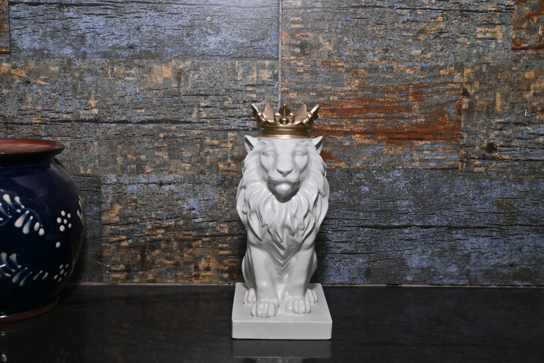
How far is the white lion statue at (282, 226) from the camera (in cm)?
65.5
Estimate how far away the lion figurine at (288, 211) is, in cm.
65.2
